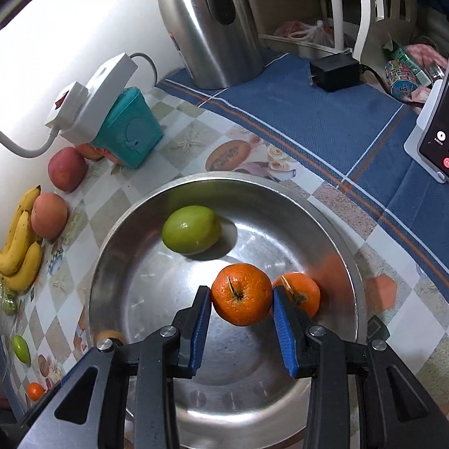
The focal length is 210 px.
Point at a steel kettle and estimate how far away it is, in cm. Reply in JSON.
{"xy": [231, 63], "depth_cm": 23.1}
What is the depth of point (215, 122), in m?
0.235
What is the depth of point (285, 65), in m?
0.259
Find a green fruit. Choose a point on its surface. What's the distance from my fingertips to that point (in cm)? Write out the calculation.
Where the fingertips would meet: at (240, 295), depth ≈ 12.9 cm
Green fruit: at (191, 229), depth ≈ 15.7 cm
Forward = object depth - fingertip depth = 15.7 - 12.9 = 2.8 cm
Right of the fingertips ≈ -3.7 cm
Down from the fingertips ≈ -4.2 cm
Distance = √(forward² + right² + down²) = √(2.8² + (-3.7)² + (-4.2)²) = 6.3 cm
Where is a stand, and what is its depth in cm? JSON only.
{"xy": [410, 145], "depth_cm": 16.5}
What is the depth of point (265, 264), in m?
0.168
